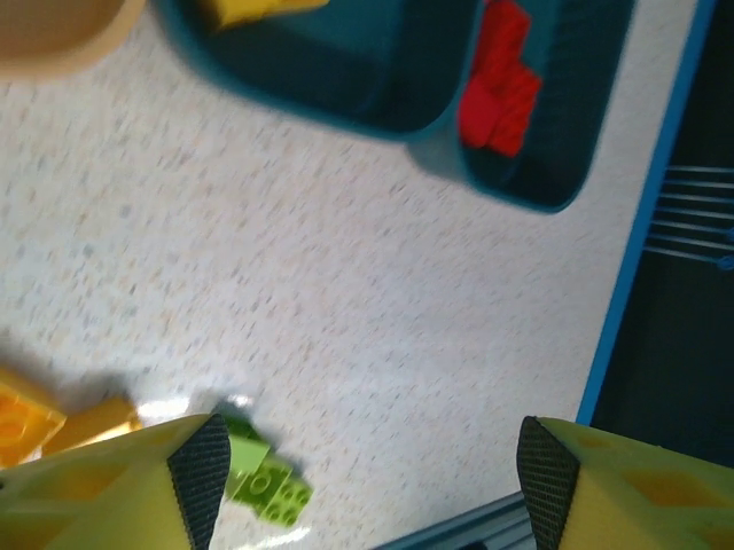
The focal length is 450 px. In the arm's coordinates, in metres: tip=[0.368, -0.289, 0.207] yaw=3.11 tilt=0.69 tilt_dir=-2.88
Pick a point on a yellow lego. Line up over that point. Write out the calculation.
Yellow lego: pixel (112, 418)
Going straight down, the gripper lands at: (153, 260)
Error right in the picture ≈ -0.034 m
Error up in the picture ≈ -0.075 m
Picture right, in the arm's axes = (cos(yaw), sin(yaw)) = (cos(3.11), sin(3.11)) = (-1.000, 0.032)
Picture up, in the arm's axes = (-sin(yaw), cos(yaw)) = (-0.032, -1.000)
Move = error right × picture right + error up × picture up = -0.034 × (-1.000, 0.032) + (-0.075) × (-0.032, -1.000) = (0.036, 0.074) m
Goal = tip + move = (0.368, -0.289) + (0.036, 0.074) = (0.404, -0.215) m
Length of the move = √(0.036² + 0.074²) = 0.082 m
Lined up to begin with (within 0.02 m)? 0.082 ≥ 0.02, so no
